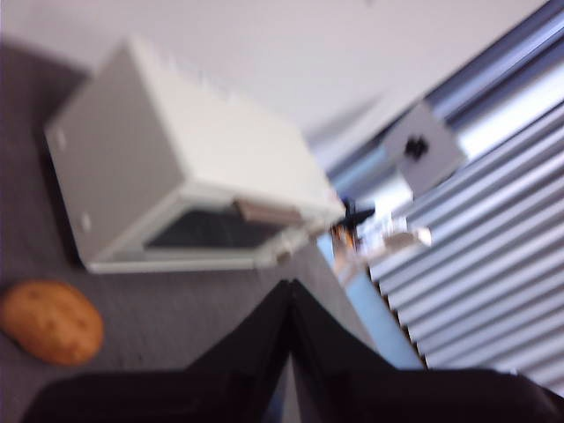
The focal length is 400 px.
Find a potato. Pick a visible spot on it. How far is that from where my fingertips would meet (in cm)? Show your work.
Where the fingertips would meet: at (291, 308), depth ≈ 12.3 cm
Potato: at (50, 322), depth ≈ 35.4 cm
Ahead = object depth − fingertip depth = 35.4 − 12.3 = 23.1 cm
Right of the fingertips ≈ -21.0 cm
Down from the fingertips ≈ 6.7 cm
Straight-line distance = √(ahead² + right² + down²) = √(23.1² + (-21.0)² + 6.7²) = 31.9 cm
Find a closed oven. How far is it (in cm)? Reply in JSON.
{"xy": [185, 189], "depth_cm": 37.2}
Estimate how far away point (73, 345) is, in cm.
36.2
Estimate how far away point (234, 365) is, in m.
0.080
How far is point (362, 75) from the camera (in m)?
1.159
